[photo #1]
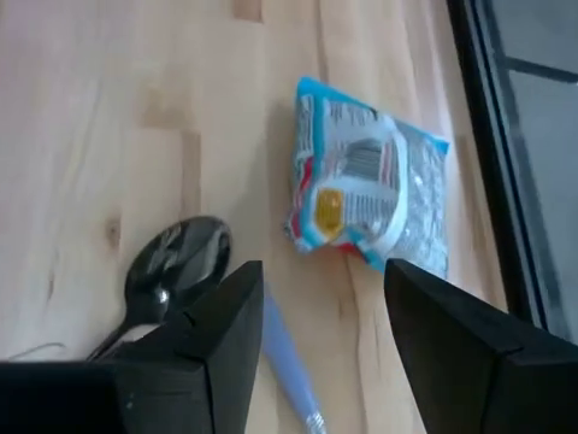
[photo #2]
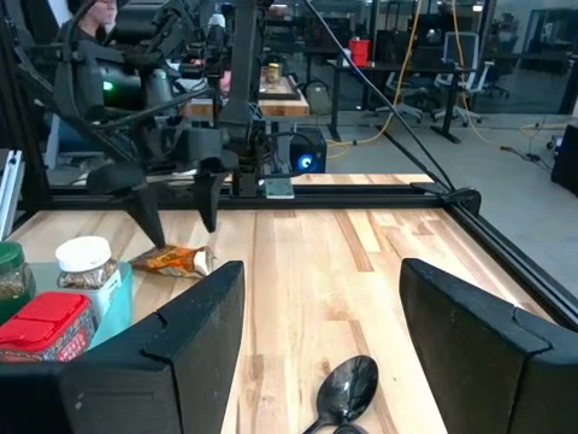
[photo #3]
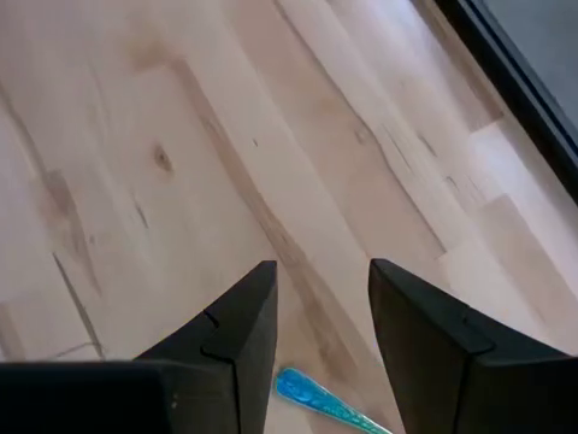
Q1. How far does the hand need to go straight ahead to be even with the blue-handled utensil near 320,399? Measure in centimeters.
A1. 10.1 centimetres

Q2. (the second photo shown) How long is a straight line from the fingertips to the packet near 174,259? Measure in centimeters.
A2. 44.1 centimetres

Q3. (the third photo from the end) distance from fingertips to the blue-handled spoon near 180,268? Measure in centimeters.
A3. 13.2 centimetres

